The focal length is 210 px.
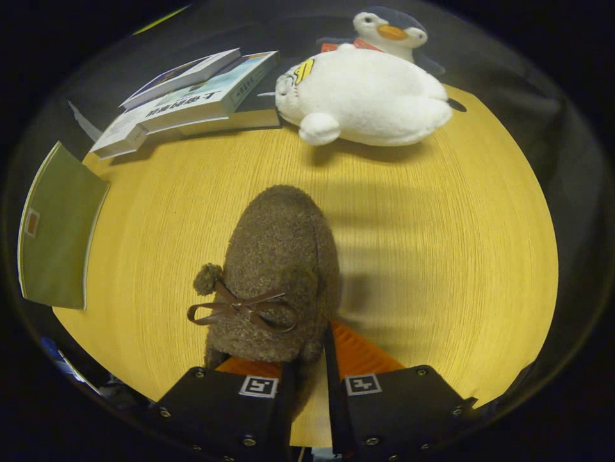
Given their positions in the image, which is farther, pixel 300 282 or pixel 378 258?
pixel 378 258

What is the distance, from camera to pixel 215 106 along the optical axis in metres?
0.18

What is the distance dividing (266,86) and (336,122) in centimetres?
16.0

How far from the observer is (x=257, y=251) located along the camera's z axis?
0.11 meters

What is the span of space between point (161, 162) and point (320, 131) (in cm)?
26.2

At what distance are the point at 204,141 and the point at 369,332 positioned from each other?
0.34 m

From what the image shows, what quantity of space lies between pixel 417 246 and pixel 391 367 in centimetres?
13.9

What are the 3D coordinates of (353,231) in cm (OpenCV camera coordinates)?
(4.3, 0.0, 18.8)

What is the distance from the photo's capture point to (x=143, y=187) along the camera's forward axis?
0.776ft

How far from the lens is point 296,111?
18.2 cm

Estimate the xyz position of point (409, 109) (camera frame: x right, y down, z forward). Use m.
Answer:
(0.094, -0.130, 0.141)

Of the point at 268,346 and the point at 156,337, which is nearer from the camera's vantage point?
the point at 268,346

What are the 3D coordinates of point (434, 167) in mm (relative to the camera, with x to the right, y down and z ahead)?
(159, -93, 214)

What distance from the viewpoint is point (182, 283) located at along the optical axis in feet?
0.59

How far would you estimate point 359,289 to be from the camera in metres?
0.17

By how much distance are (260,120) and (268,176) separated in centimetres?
10.0

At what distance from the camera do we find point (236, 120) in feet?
0.75

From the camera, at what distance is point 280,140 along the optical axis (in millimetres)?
240

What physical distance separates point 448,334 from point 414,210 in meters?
0.15

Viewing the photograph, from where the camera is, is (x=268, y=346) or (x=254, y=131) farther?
(x=254, y=131)

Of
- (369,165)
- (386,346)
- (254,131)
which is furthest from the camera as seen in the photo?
(254,131)

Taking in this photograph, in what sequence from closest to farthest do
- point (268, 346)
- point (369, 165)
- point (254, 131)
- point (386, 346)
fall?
1. point (268, 346)
2. point (386, 346)
3. point (369, 165)
4. point (254, 131)

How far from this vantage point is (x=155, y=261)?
191mm
